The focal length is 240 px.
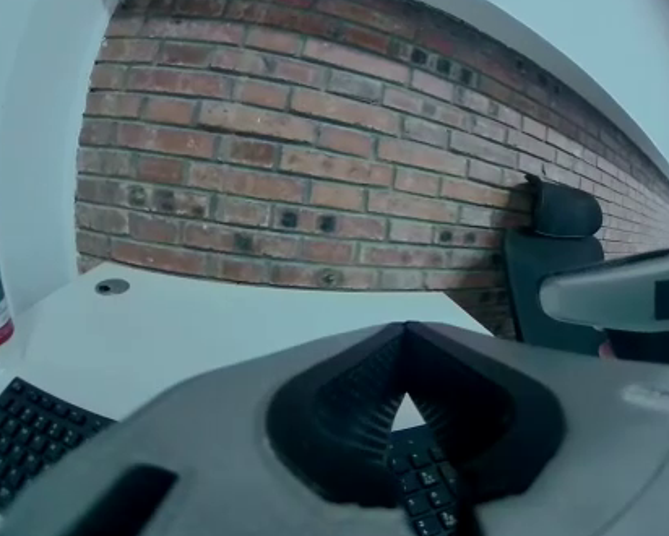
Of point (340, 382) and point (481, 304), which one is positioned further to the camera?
point (481, 304)

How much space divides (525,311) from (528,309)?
0.011 m

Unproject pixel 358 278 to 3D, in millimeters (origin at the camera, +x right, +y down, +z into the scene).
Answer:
(52, 25, 561)

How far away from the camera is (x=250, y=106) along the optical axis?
412 mm

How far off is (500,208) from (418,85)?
39.6 centimetres

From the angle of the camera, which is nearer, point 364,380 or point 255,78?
point 364,380

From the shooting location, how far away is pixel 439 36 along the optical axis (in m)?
0.372

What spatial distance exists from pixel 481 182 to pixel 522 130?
220 mm

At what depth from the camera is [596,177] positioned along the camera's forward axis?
22.10 inches

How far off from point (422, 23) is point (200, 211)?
646mm

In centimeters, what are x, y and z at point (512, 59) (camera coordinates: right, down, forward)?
(46.8, -56.2, 39.4)

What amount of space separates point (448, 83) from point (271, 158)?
17.33 inches

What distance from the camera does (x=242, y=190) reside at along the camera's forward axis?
0.469 m

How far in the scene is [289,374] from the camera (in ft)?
0.248

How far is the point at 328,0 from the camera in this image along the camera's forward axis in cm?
33.3

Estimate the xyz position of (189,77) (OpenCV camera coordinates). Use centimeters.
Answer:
(-31.1, -34.6, 37.7)

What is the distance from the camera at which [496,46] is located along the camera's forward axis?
37.9 cm

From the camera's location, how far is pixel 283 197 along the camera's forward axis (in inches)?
18.93

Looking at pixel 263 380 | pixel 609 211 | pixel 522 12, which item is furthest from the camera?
pixel 609 211

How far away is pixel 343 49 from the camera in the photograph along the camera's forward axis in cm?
38.1

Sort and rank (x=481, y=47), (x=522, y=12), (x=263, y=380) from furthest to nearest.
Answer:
(x=481, y=47) > (x=522, y=12) > (x=263, y=380)

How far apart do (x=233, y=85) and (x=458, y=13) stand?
0.513 metres

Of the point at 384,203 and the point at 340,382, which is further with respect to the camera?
the point at 384,203
